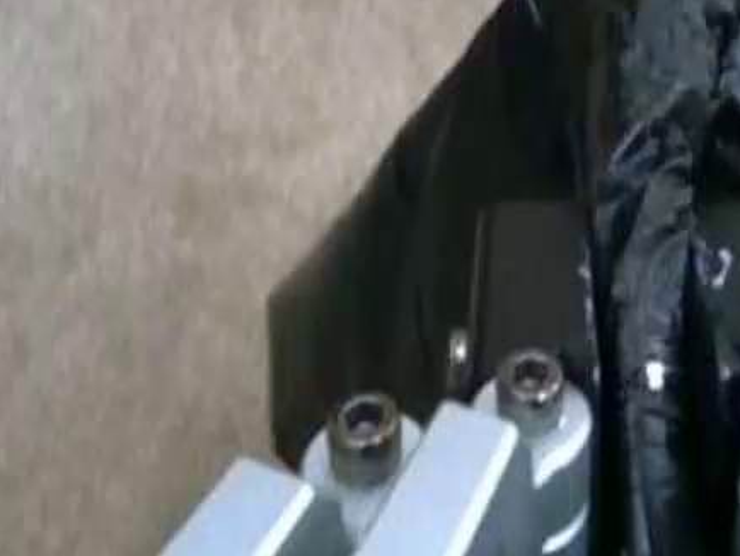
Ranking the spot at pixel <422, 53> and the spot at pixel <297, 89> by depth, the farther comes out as the spot at pixel <422, 53>.
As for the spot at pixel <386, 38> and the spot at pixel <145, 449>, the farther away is the spot at pixel <386, 38>.
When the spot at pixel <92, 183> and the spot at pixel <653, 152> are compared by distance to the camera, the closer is the spot at pixel <653, 152>.
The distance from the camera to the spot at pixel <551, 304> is 9.7 centimeters.
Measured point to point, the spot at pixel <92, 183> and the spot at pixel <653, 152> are 37.3 centimeters apart.
